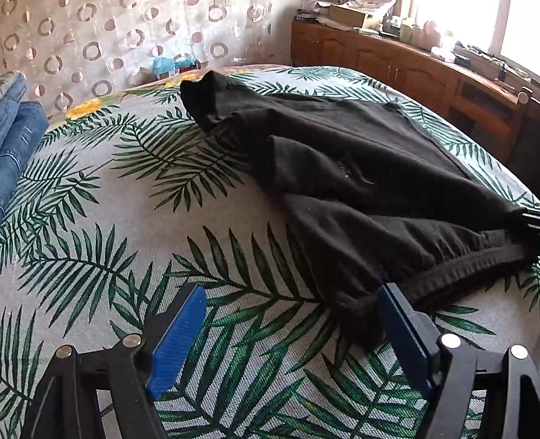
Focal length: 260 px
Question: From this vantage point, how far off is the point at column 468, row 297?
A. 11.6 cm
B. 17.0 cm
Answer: A. 11.6 cm

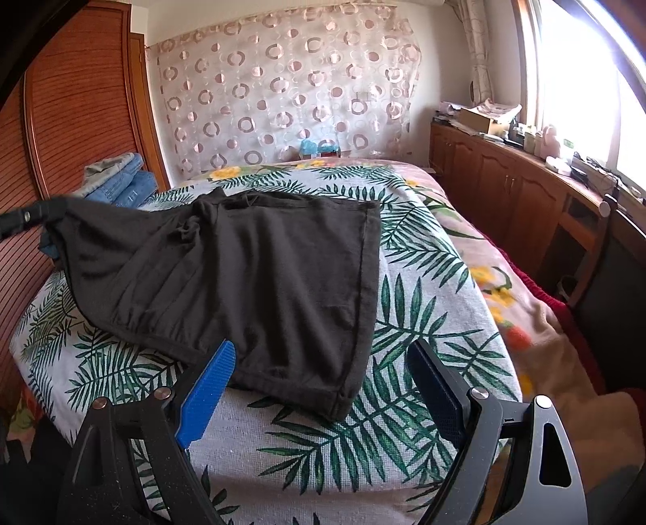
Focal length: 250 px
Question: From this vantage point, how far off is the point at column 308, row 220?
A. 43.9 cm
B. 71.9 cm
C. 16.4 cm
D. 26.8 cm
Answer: D. 26.8 cm

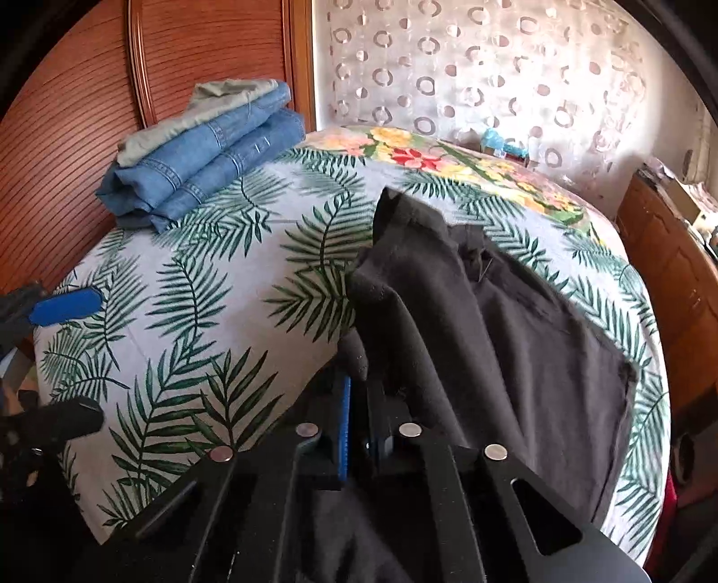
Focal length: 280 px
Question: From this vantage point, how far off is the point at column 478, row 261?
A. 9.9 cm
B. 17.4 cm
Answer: B. 17.4 cm

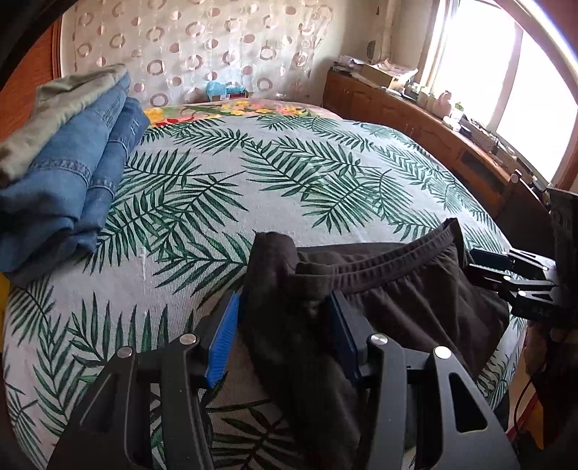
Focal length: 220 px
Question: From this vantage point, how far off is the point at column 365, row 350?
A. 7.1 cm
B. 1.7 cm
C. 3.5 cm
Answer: A. 7.1 cm

